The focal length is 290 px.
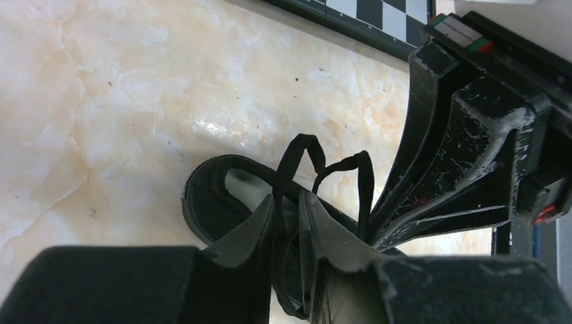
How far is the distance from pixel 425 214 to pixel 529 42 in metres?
0.093

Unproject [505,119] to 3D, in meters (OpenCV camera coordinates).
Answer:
(0.067, -0.013, 0.091)

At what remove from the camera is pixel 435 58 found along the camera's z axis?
11.4 cm

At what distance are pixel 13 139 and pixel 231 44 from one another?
16.1 cm

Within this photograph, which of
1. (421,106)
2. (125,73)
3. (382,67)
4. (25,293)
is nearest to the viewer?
(25,293)

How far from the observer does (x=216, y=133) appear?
0.229 m

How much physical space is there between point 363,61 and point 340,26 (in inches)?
1.93

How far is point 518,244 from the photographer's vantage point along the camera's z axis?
40.8 cm

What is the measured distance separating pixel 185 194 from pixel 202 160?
0.037m

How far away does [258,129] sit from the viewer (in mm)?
247

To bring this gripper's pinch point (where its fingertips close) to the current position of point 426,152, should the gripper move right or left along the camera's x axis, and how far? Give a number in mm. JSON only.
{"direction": "right", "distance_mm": 64}

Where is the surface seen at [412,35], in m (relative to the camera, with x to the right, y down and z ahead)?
(0.138, -0.143, 0.328)

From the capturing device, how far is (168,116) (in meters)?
0.214

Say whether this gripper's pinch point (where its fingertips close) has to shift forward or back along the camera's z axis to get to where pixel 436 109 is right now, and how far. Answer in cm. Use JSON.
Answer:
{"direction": "back", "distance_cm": 2.9}

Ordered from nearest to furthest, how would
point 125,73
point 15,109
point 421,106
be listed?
point 421,106
point 15,109
point 125,73

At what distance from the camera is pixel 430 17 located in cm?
34.9

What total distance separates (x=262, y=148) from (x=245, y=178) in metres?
0.030

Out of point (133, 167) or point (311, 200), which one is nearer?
point (311, 200)

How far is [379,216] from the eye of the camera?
16.8cm

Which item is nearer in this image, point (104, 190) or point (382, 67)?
point (104, 190)

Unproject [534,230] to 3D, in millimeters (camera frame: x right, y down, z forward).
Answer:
(364, 102, 430)

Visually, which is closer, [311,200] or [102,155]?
[311,200]

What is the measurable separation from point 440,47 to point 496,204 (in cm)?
8.6

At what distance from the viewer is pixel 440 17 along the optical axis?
0.121 meters

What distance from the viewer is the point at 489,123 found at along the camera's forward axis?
0.304ft

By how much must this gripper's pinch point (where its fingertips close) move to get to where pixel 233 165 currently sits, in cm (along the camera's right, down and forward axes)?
(-4.0, -1.7, 5.4)

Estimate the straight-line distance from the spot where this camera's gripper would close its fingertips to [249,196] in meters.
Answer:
0.093
